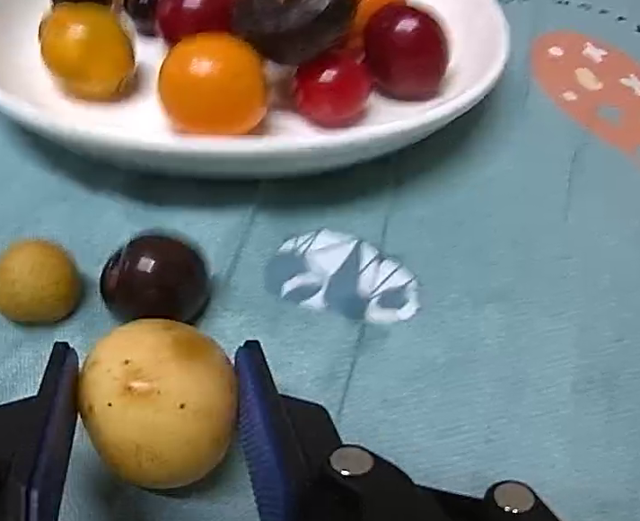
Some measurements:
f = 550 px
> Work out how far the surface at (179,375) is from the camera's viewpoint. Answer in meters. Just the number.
0.108
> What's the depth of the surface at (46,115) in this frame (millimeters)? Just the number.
158
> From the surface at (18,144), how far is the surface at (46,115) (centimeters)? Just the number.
5.0
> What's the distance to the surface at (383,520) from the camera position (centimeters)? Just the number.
7.2
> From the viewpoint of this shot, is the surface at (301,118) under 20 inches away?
Yes.
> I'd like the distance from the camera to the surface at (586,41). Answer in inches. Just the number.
11.2
